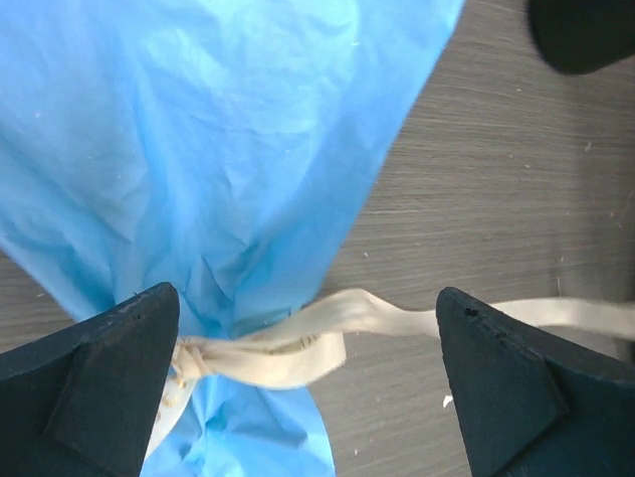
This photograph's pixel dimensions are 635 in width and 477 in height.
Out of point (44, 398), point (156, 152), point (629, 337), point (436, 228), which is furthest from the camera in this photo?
point (629, 337)

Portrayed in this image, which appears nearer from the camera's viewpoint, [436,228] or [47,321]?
[47,321]

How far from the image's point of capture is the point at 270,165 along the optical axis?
192mm

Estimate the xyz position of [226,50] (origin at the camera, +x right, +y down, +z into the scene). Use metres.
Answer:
(-0.034, -0.071, 0.164)

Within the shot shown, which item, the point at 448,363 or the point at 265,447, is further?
the point at 265,447

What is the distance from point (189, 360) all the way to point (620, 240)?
43.3cm

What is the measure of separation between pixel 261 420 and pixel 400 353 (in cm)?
12.7

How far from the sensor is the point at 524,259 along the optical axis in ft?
1.193

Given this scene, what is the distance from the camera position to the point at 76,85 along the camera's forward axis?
0.149m

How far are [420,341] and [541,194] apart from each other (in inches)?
6.87

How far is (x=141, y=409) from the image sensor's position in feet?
0.376

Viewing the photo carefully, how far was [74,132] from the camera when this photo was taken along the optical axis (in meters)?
0.154

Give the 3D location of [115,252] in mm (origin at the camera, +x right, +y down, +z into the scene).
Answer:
(-83, 6, 176)

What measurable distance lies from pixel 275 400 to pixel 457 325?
0.110 metres

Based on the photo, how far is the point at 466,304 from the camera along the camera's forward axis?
0.396 ft

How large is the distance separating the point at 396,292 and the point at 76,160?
0.703 ft

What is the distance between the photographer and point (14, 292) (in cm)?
20.2

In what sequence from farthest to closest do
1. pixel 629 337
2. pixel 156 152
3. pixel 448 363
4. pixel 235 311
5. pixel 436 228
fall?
pixel 629 337, pixel 436 228, pixel 235 311, pixel 156 152, pixel 448 363

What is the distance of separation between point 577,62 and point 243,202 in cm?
33.7

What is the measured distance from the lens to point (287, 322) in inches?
7.90

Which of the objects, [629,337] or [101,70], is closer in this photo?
[101,70]

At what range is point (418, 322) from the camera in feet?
1.019

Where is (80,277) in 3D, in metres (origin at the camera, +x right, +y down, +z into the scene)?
(-0.099, 0.016, 0.179)
